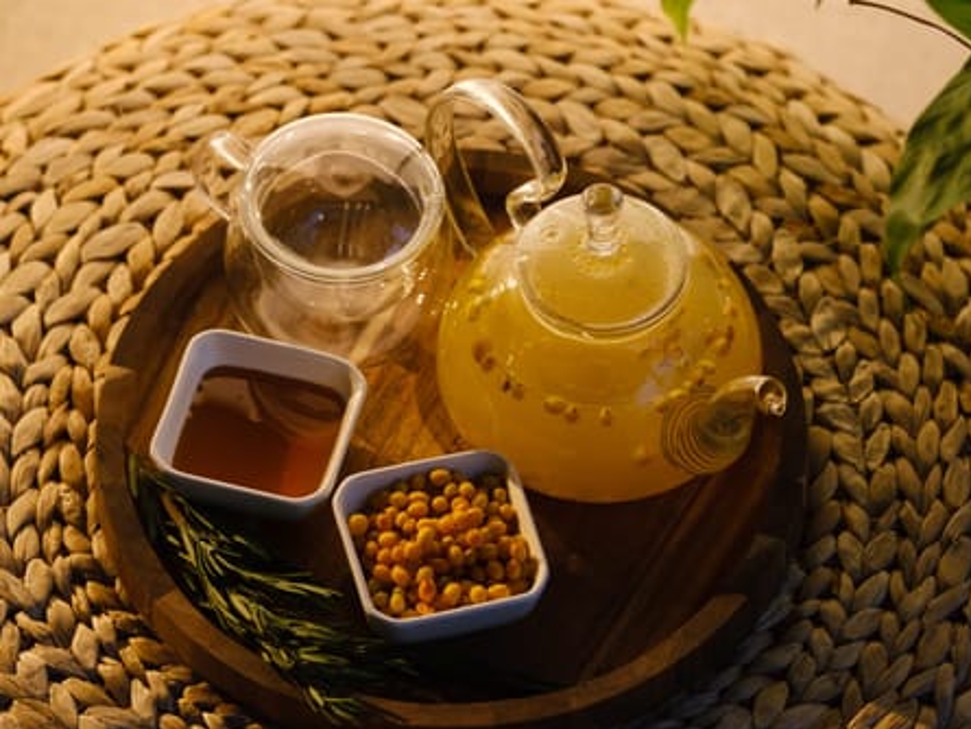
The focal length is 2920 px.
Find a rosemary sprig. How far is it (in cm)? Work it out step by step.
Pixel: (267, 603)
Opposite edges: (129, 483), (376, 686)
Apparent span = sqrt((376 - 129)^2 + (686 - 483)^2) = 320 px
True span ≈ 13.0 cm
Distance = focal length * true span / apparent span = 2920 * 13.0 / 320 = 118.6 cm
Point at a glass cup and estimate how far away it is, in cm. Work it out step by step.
Pixel: (330, 232)
Opposite edges: (232, 134), (417, 326)
Apparent span = sqrt((417 - 232)^2 + (326 - 134)^2) = 267 px
True span ≈ 11.5 cm
Distance = focal length * true span / apparent span = 2920 * 11.5 / 267 = 125.8 cm
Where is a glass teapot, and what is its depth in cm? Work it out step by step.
Pixel: (592, 330)
Opposite edges: (430, 112), (697, 474)
Apparent span = sqrt((697 - 430)^2 + (474 - 112)^2) = 450 px
True span ≈ 18.5 cm
Distance = focal length * true span / apparent span = 2920 * 18.5 / 450 = 120.0 cm
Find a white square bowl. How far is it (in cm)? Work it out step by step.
Pixel: (461, 614)
Opposite edges: (348, 476), (522, 616)
Apparent span = sqrt((522 - 348)^2 + (616 - 476)^2) = 223 px
True span ≈ 9.0 cm
Distance = focal length * true span / apparent span = 2920 * 9.0 / 223 = 117.8 cm
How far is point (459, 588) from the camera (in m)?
1.186
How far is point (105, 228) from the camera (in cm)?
131.1
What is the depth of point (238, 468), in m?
1.220
